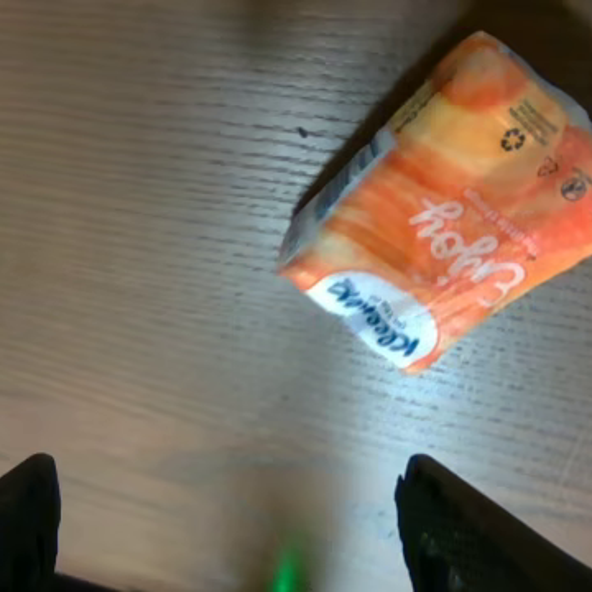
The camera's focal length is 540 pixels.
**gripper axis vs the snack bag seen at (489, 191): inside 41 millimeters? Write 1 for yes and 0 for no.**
0

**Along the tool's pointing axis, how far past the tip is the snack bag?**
Something like 41 millimeters.

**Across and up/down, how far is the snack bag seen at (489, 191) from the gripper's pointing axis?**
It's 57 millimeters right and 42 millimeters up.

